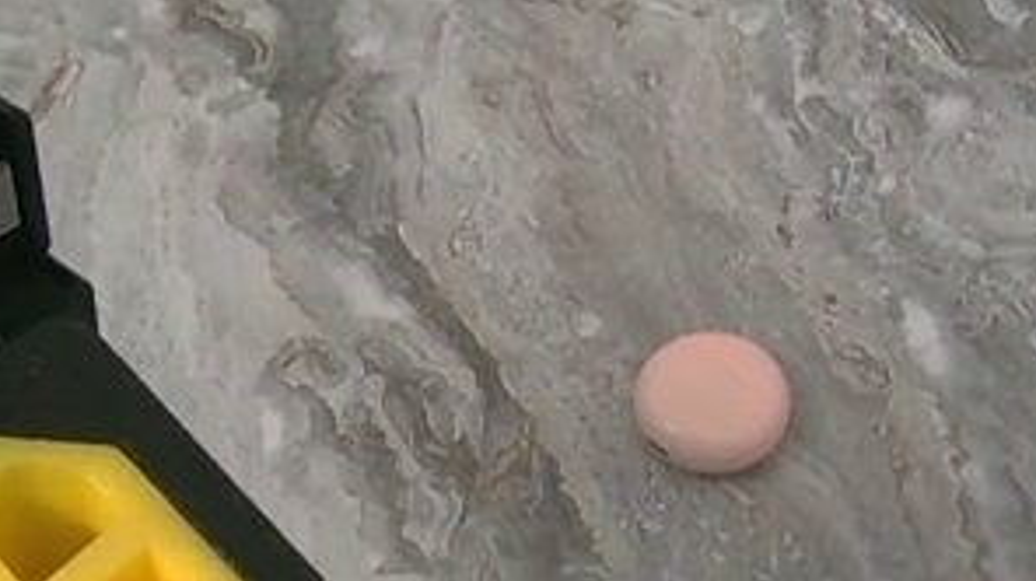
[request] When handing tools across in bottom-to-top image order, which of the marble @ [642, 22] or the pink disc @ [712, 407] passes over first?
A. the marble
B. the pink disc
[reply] B.
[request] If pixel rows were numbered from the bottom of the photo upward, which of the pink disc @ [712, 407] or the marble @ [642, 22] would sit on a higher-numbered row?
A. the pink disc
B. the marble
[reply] B.
